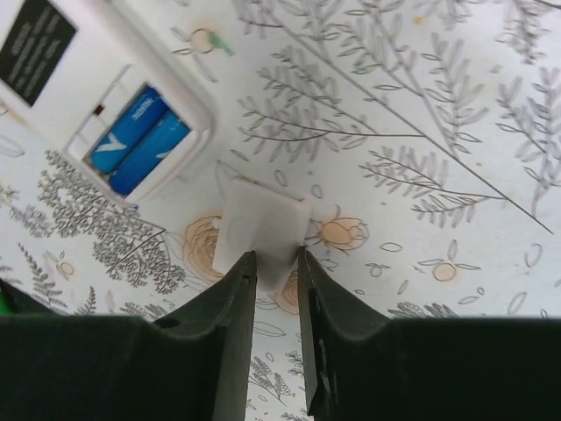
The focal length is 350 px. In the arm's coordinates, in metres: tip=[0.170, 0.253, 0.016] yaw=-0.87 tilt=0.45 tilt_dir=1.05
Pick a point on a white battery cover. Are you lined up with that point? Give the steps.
White battery cover: at (263, 219)
Going straight down, the gripper lands at: (279, 253)
Gap right in the image ≈ -0.006 m
Gap up in the image ≈ 0.016 m
Image right, in the arm's axes = (cos(yaw), sin(yaw)) = (cos(-0.87), sin(-0.87)) = (0.645, -0.764)
Image up, in the arm's axes = (-sin(yaw), cos(yaw)) = (0.764, 0.645)
Move = gap right × image right + gap up × image up = -0.006 × (0.645, -0.764) + 0.016 × (0.764, 0.645) = (0.008, 0.015) m
Goal = tip + move = (0.170, 0.253) + (0.008, 0.015) = (0.178, 0.268) m
Length of the move = √(0.008² + 0.015²) = 0.017 m
Lined up (within 0.02 m)? 0.017 < 0.02, so yes
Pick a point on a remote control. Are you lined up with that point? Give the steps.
Remote control: at (87, 79)
Going straight down, the gripper lands at: (279, 253)
Gap right in the image ≈ -0.062 m
Gap up in the image ≈ 0.073 m
Image right, in the arm's axes = (cos(yaw), sin(yaw)) = (cos(-0.87), sin(-0.87)) = (0.645, -0.764)
Image up, in the arm's axes = (-sin(yaw), cos(yaw)) = (0.764, 0.645)
Move = gap right × image right + gap up × image up = -0.062 × (0.645, -0.764) + 0.073 × (0.764, 0.645) = (0.016, 0.094) m
Goal = tip + move = (0.170, 0.253) + (0.016, 0.094) = (0.186, 0.347) m
Length of the move = √(0.016² + 0.094²) = 0.095 m
Lined up (within 0.02 m)? 0.095 ≥ 0.02, so no
